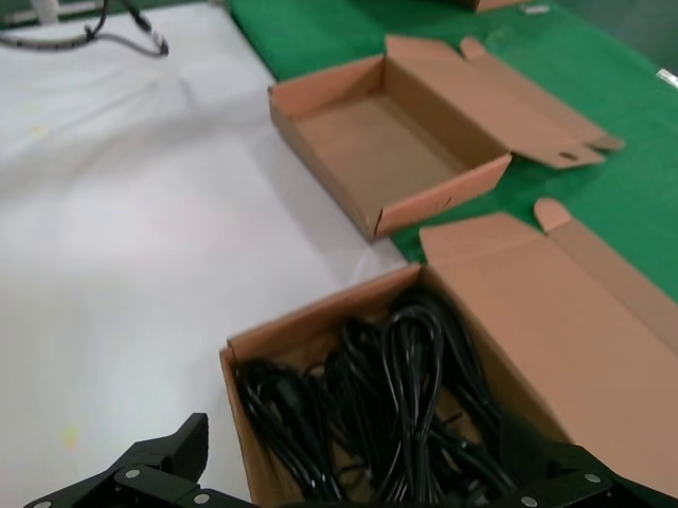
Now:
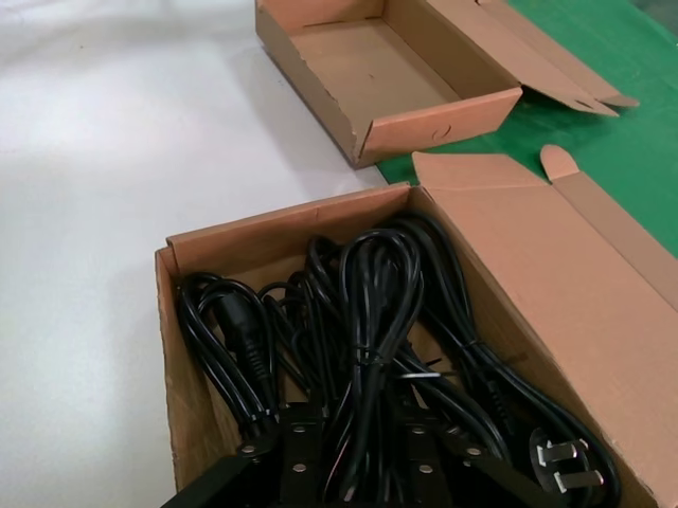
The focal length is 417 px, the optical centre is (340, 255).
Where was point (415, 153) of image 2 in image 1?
[422, 230]
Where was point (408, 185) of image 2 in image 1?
[419, 264]
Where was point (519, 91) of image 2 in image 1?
[508, 158]
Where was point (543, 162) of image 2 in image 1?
[538, 215]
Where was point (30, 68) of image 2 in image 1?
[88, 182]
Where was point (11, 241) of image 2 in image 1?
[98, 344]
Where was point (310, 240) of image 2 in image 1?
[342, 323]
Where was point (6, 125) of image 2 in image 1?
[78, 238]
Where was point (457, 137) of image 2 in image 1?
[457, 202]
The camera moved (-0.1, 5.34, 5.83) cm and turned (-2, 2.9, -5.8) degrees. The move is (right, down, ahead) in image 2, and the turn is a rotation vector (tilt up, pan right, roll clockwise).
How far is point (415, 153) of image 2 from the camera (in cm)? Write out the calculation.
Same point in image 1: (422, 230)
Lens distortion: small
Corrected for the turn = (422, 230) rotated by (2, -2.9, 5.8) degrees = (403, 223)
Parallax in y = 223 - 153 = 70 px
Pixels from centre = 223 - 255 = -32 px
Depth = (focal length * move down - pixels from centre * move ahead) / parallax = (417 * 5.34 - (-32) * 5.83) / 70 = (2226.78 - (-186.56)) / 70 = 2413.34 / 70 = 34.5 cm
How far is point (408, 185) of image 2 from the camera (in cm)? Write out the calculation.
Same point in image 1: (419, 264)
Lens distortion: small
Corrected for the turn = (419, 264) rotated by (2, -2.9, 5.8) degrees = (397, 256)
Parallax in y = 256 - 185 = 71 px
Pixels from centre = 256 - 255 = 1 px
Depth = (focal length * move down - pixels from centre * move ahead) / parallax = (417 * 5.34 - 1 * 5.83) / 71 = (2226.78 - 5.83) / 71 = 2220.95 / 71 = 31.3 cm
